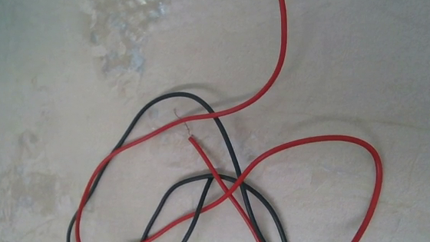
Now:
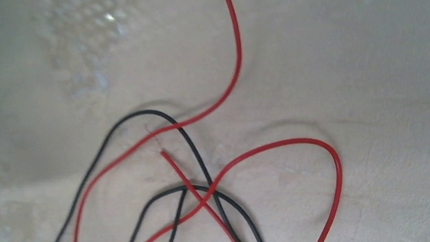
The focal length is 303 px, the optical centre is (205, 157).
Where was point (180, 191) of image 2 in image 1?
[206, 179]
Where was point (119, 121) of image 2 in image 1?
[151, 102]
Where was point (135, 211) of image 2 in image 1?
[157, 195]
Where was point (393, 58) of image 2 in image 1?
out of view
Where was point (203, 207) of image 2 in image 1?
[227, 198]
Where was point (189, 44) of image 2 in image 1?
[231, 28]
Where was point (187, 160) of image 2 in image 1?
[216, 149]
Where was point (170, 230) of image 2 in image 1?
[190, 218]
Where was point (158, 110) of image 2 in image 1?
[192, 93]
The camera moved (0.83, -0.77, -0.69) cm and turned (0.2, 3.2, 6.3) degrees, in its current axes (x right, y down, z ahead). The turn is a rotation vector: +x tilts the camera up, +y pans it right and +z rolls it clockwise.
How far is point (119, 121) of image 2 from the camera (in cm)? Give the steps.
Match in image 1: (151, 102)
Lens distortion: small
Corrected for the turn = (151, 102) rotated by (-0.2, -3.2, -6.3) degrees = (128, 110)
Shift in y = 110 - 121 = -11 px
Pixels from centre = 110 - 157 = -47 px
Depth = (focal length * move down - pixels from centre * move ahead) / shift = (303 * (-0.77) - (-47) * (-0.69)) / (-11) = (-233.31 - 32.43) / (-11) = -265.74 / (-11) = 24.2 cm
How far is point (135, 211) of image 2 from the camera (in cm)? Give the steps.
Match in image 1: (157, 195)
Lens distortion: small
Corrected for the turn = (157, 195) rotated by (-0.2, -3.2, -6.3) degrees = (144, 202)
Shift in x = 144 - 135 = 9 px, too small to triangulate
Depth ~ 23.9 cm
